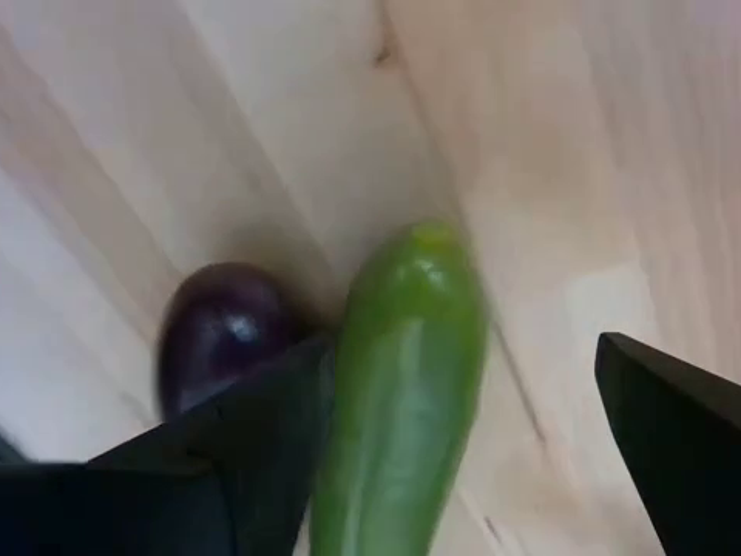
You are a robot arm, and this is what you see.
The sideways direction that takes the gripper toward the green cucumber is left.
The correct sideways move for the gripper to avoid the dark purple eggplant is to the right.
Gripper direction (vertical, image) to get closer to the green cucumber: down.
